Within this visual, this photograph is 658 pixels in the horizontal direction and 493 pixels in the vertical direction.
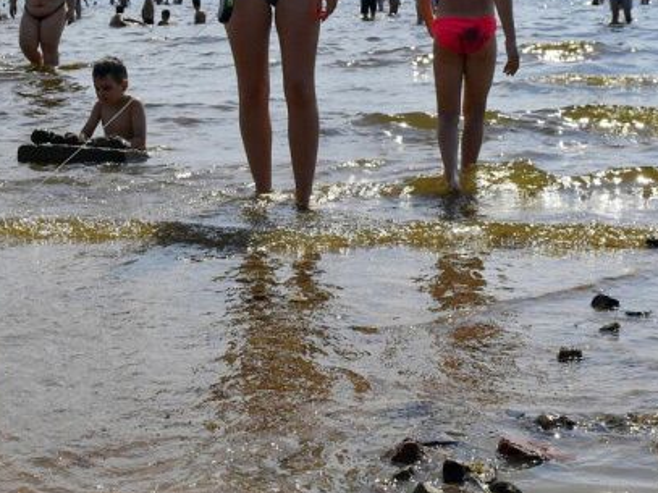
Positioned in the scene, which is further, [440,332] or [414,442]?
[440,332]

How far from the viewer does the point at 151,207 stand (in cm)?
894

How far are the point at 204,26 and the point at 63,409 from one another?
134 ft

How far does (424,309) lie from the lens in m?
6.20

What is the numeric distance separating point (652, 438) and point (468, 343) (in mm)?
1233

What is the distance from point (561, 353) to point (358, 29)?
36.2m

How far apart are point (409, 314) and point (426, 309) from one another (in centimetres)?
13

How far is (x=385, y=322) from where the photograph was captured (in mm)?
5921

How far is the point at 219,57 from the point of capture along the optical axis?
26601 millimetres

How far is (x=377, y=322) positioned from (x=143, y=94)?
502 inches

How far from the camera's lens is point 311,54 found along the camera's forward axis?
8.23 m

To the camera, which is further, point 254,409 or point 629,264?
point 629,264

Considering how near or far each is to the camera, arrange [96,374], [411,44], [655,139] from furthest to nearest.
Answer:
1. [411,44]
2. [655,139]
3. [96,374]

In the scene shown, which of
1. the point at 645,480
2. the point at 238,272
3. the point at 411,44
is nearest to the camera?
the point at 645,480

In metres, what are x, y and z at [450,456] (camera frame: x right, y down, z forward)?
(0.37, 0.66, 4.26)

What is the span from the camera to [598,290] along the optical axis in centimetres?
676

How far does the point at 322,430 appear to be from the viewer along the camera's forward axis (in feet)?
14.7

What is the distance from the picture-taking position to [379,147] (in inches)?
488

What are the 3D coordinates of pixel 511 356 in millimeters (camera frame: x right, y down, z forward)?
(722, 441, 5447)

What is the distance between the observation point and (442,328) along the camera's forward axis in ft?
19.2

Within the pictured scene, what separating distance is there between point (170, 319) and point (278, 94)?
10696 millimetres

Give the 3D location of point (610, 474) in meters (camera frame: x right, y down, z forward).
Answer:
(0.84, 0.69, 4.18)

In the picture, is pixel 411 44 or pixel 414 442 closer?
pixel 414 442
